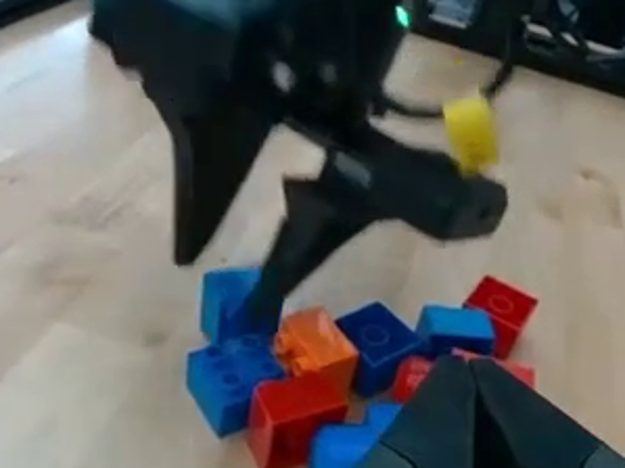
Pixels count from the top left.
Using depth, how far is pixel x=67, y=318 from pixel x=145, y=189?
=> 11.2cm
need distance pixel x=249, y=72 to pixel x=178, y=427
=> 14.5cm
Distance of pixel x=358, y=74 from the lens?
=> 24.4cm
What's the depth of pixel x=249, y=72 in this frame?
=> 20.3cm
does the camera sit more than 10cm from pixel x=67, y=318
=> Yes
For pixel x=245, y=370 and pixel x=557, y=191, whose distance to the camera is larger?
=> Pixel x=557, y=191
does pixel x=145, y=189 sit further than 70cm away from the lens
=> No
